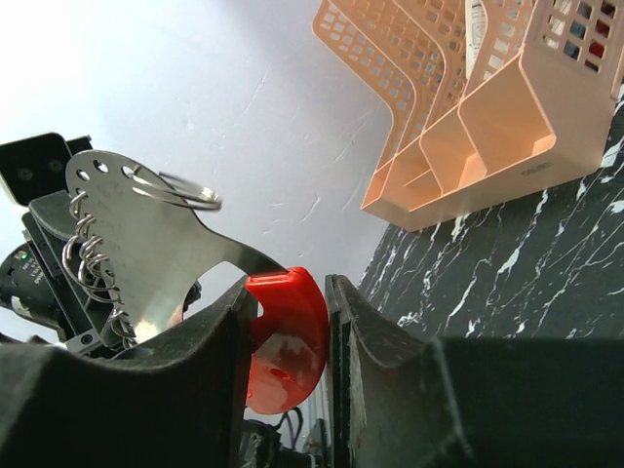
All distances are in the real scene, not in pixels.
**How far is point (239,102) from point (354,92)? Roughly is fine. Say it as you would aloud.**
Eight inches

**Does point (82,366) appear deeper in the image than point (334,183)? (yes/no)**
No

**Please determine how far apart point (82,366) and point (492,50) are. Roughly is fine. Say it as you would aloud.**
Eighteen inches

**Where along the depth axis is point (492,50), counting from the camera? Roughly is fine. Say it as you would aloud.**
Fifteen inches

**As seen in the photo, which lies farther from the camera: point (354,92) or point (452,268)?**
Point (354,92)

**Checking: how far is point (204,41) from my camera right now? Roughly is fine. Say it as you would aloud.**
Twenty-six inches

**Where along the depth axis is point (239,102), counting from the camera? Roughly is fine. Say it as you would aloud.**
Twenty-eight inches

